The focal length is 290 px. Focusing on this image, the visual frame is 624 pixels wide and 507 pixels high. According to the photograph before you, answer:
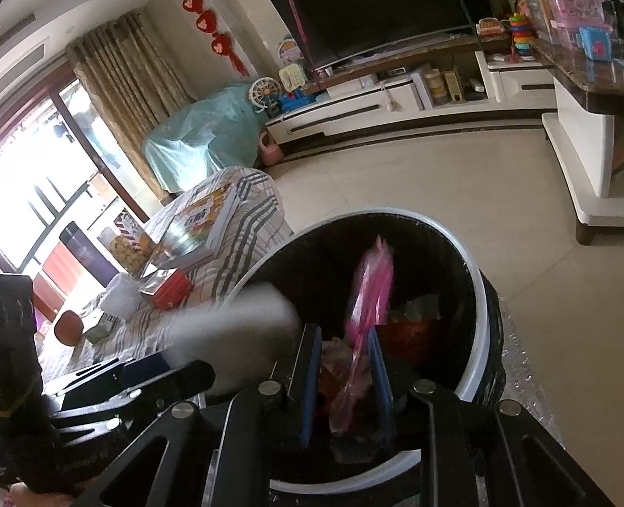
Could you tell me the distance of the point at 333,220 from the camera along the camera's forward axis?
232 millimetres

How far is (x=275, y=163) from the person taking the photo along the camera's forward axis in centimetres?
211.8

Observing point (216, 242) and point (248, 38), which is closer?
point (216, 242)

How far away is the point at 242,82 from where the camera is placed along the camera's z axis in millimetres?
2043

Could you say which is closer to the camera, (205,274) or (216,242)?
(205,274)

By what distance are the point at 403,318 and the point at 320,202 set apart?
4.052 feet

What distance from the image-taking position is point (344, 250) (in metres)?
0.240

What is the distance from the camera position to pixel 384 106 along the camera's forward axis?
1.429m

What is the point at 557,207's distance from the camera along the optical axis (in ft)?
2.182

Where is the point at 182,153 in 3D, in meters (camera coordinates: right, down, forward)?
(-0.997, -0.752, 1.939)

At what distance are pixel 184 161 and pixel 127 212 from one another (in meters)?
1.665

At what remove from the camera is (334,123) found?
169.1 centimetres

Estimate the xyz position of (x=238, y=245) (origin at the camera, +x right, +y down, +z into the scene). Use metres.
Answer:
(-0.096, -0.011, 0.366)

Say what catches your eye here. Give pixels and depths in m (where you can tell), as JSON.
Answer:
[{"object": "white foam block", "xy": [240, 316]}, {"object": "pink wrapper", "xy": [371, 288], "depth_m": 0.118}]

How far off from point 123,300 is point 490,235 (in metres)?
0.940

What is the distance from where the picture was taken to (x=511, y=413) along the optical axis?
0.186 ft

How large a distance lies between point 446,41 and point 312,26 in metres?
0.803

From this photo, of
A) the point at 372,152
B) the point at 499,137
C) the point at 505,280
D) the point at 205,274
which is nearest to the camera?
the point at 205,274
